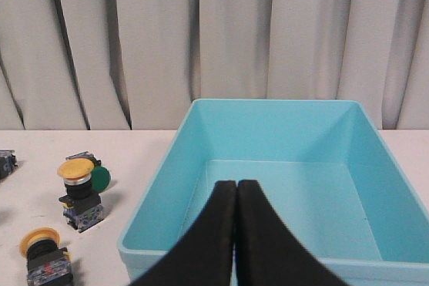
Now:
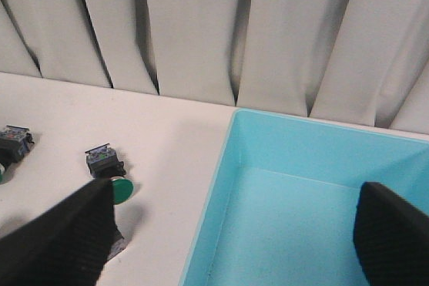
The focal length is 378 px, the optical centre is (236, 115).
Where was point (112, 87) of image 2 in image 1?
[88, 129]
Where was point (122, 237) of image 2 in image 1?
[99, 204]
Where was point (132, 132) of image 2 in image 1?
[108, 153]
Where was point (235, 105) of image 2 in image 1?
hidden
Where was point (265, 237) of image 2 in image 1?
hidden
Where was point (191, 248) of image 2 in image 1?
[162, 158]
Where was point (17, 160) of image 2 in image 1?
[1, 176]
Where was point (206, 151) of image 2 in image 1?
hidden
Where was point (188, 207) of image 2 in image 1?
hidden
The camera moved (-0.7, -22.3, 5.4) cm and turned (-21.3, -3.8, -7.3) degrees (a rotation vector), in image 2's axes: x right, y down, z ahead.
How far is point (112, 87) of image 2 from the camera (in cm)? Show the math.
In image 1: (88, 129)
Lens distortion: small
With the camera's turn undone = (88, 129) rotated by (21.3, 3.8, 7.3) degrees = (116, -34)
Parallax in y = -34 − 87 = -121 px
Pixels from centre = -34 − 115 = -149 px
Depth = (focal length × move down − pixels from centre × move ahead) ÷ parallax = (378 × (-22.3) − (-149) × 5.4) ÷ (-121) = (-8429.4 − (-804.6)) ÷ (-121) = -7624.8 ÷ (-121) = 63.0 cm
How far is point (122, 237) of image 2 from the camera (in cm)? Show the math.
In image 1: (99, 204)
Lens distortion: small
With the camera's turn undone = (99, 204) rotated by (21.3, 3.8, 7.3) degrees = (127, 45)
Parallax in y = 45 − 237 = -192 px
Pixels from centre = 45 − 115 = -70 px
Depth = (focal length × move down − pixels from centre × move ahead) ÷ parallax = (378 × (-22.3) − (-70) × 5.4) ÷ (-192) = (-8429.4 − (-378)) ÷ (-192) = -8051.4 ÷ (-192) = 41.9 cm
